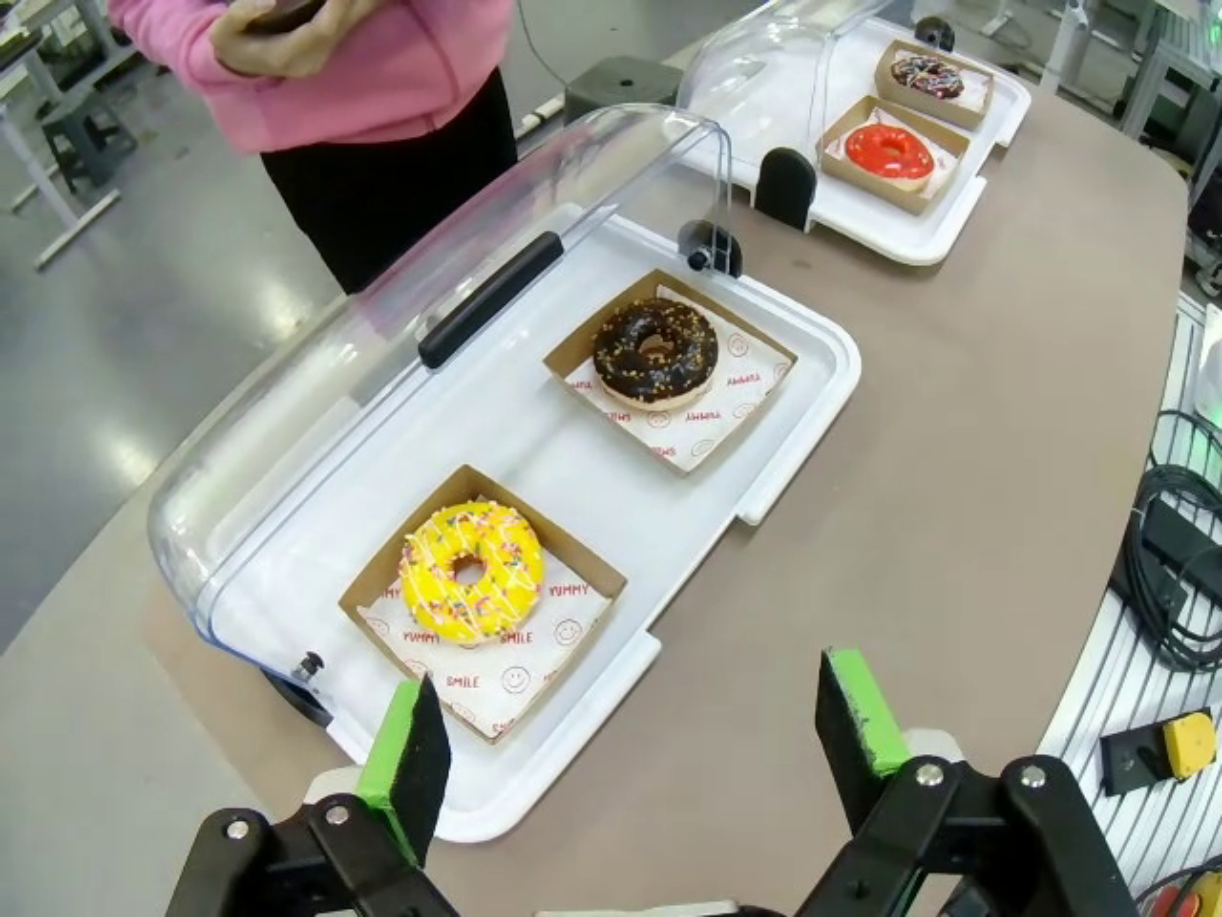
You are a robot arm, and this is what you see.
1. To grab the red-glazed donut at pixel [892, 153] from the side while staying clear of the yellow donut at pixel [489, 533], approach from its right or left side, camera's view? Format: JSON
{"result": "right"}
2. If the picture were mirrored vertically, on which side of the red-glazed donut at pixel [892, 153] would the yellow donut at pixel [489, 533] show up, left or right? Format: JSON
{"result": "left"}
